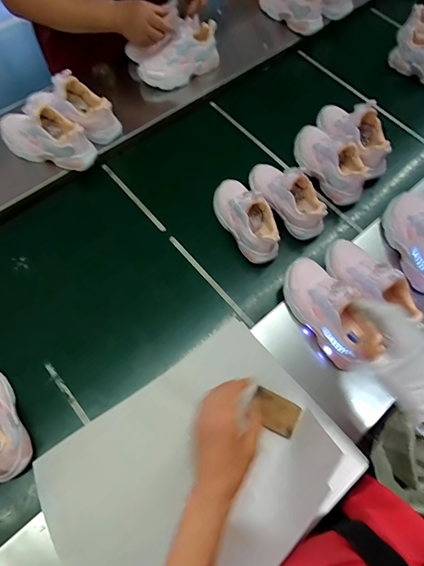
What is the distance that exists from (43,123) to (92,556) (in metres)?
0.747

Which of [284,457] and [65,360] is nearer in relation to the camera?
[284,457]

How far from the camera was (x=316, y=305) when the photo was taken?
0.582 meters

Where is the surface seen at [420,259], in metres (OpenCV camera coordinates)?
(0.364, -0.042, 0.624)

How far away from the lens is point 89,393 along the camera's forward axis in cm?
59.4

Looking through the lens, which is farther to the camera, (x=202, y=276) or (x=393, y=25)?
(x=393, y=25)

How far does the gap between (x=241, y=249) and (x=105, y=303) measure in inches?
10.90

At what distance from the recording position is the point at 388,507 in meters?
0.462

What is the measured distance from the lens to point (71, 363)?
610 millimetres

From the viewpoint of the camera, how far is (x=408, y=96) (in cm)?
104.5

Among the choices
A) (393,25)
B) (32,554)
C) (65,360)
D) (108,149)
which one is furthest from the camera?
(393,25)

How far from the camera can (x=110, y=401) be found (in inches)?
23.34

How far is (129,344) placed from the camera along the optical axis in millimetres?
634

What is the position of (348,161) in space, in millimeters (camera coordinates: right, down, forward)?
(285, -254, 747)

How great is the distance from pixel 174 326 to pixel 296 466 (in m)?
0.297

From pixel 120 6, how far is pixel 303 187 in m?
0.517

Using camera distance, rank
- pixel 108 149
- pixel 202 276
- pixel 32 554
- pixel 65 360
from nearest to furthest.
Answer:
pixel 32 554, pixel 65 360, pixel 202 276, pixel 108 149

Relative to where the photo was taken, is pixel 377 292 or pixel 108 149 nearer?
pixel 377 292

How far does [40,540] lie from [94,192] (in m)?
0.596

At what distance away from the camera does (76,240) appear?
69.1cm

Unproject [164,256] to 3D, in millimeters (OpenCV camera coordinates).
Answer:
(-91, -52, 688)

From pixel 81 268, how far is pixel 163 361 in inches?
9.16

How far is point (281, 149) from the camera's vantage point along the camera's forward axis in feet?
2.695
